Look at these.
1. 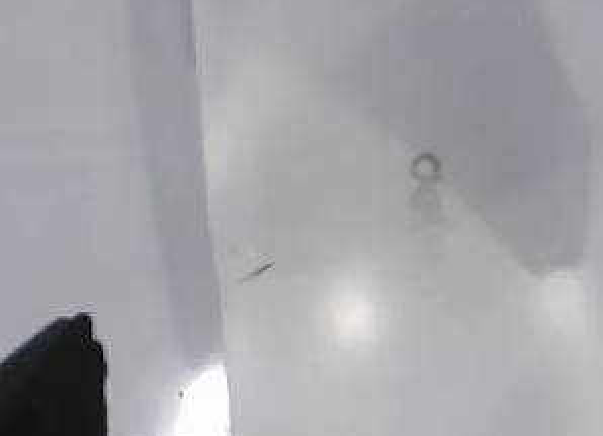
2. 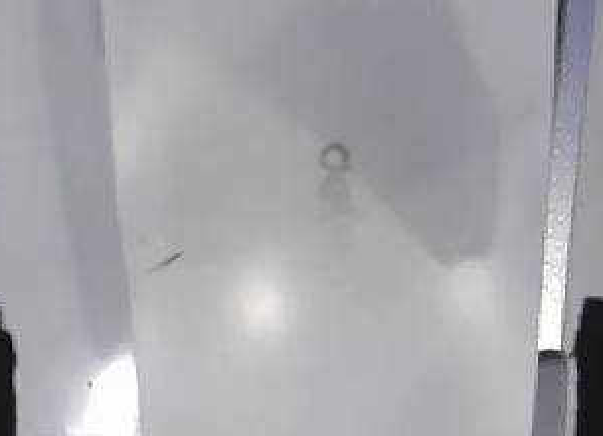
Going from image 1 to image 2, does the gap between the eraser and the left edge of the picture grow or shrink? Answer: shrink
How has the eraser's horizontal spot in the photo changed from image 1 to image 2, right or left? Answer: left
